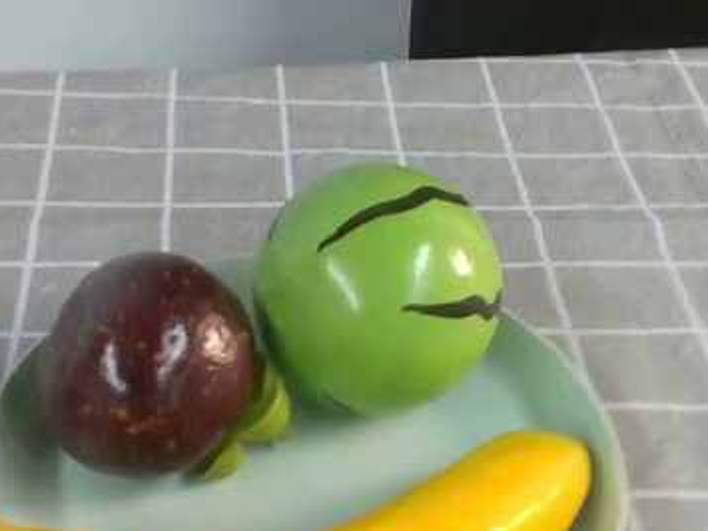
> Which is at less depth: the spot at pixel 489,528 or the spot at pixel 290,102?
The spot at pixel 489,528.
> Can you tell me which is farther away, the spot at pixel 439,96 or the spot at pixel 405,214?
The spot at pixel 439,96.
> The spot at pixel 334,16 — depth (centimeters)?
Looks like 82.9 centimetres.
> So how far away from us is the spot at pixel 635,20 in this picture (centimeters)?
That's 69.5 centimetres.
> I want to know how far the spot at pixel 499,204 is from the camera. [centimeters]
Maybe 49.9 centimetres.
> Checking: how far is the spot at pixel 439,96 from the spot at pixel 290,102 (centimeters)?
Straight line: 7.0 centimetres.
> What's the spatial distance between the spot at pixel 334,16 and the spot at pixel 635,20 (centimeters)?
Approximately 22.0 centimetres.
